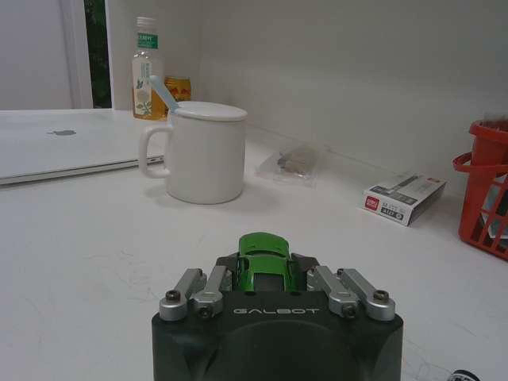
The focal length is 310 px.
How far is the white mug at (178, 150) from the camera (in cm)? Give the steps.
Real size ≈ 10.8 cm
Opposite edges: (139, 149), (243, 154)
Size in the image = √((243 − 139)² + (154 − 149)²) = 104 px
Distance = focal length × real size ÷ size in the image = 310 × 10.8 ÷ 104 = 32.2 cm
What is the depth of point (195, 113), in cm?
30.3
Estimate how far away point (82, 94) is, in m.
2.113
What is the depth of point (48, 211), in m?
0.290
